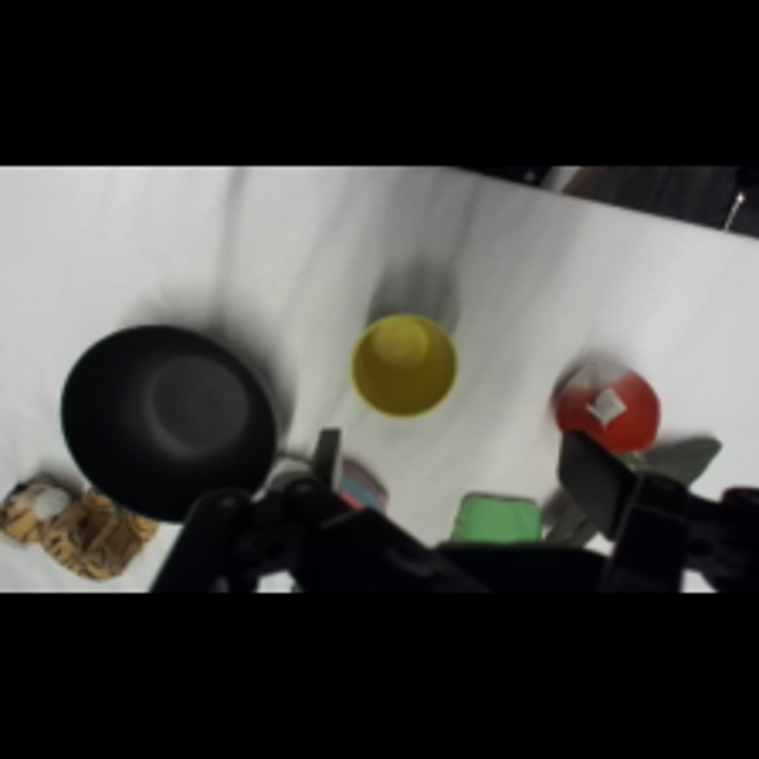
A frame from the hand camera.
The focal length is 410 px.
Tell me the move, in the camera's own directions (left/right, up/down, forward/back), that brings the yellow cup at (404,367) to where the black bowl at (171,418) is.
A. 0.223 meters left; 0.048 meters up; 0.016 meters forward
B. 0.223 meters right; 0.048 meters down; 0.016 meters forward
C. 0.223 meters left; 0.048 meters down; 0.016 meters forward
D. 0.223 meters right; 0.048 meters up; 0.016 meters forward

C

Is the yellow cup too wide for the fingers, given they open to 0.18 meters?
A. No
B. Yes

A

